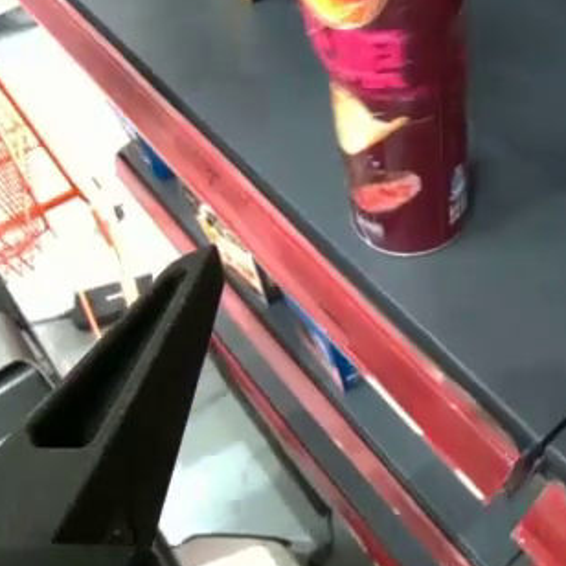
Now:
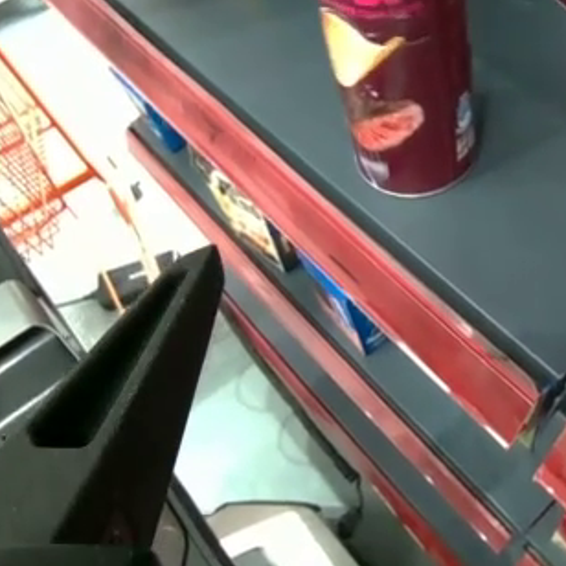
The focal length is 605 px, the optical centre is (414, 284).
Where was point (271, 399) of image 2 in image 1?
[244, 429]
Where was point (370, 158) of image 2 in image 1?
[366, 219]
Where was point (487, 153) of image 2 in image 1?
[478, 215]
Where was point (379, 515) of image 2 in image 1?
[349, 551]
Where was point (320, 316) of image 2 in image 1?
[301, 352]
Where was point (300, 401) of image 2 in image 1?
[275, 432]
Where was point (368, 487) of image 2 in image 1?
[339, 522]
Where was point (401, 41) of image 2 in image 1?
[404, 120]
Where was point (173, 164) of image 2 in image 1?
[160, 191]
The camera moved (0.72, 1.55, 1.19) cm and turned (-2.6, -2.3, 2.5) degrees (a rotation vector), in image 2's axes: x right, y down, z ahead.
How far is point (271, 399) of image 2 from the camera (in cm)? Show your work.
Same point in image 1: (244, 429)
Lens distortion: small
With the camera's turn undone = (244, 429) rotated by (2.6, 2.3, -2.5) degrees = (277, 406)
Disparity in y = 406 - 399 = 7 px, too small to triangulate
Depth ≈ 122.8 cm
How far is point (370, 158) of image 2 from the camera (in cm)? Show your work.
Same point in image 1: (366, 219)
Lens distortion: small
With the camera's turn undone = (366, 219) rotated by (2.6, 2.3, -2.5) degrees = (387, 193)
Disparity in y = 193 - 158 = 35 px
Pixels from centre = 193 - 284 = -91 px
Depth = (focal length · move down - pixels from centre · move ahead) / disparity = (605 · 1.55 - (-91) · 1.19) / 35 = (937.75 - (-108.29)) / 35 = 1046.04 / 35 = 29.9 cm
